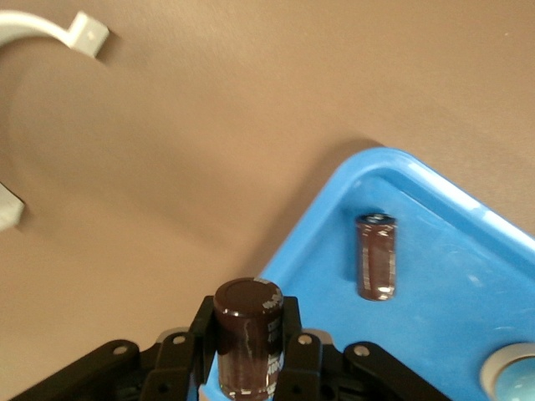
Suppose two copies of the small electrolytic capacitor at x=376, y=227 slid sideways at the same speed in opposite directions. Which way, right or left, is the one that exits the photo last going?
Answer:
Left.
If a finger tracing straight across the picture must touch the small electrolytic capacitor at x=376, y=227 before the white curved clip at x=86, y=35, does it start from the right or left?
Answer:
Right.
Towing the dark brown capacitor at x=247, y=304 and the white curved clip away from the lens together, is the dark brown capacitor at x=247, y=304 the trailing one?
Answer:
Yes.
Would a stick that only spans the distance from the camera to the white curved clip be long enough to touch the dark brown capacitor at x=247, y=304 from the camera?
Answer:
Yes.
After flipping this image so left swaps with right, is the white curved clip on the right or left?
Answer:
Right.
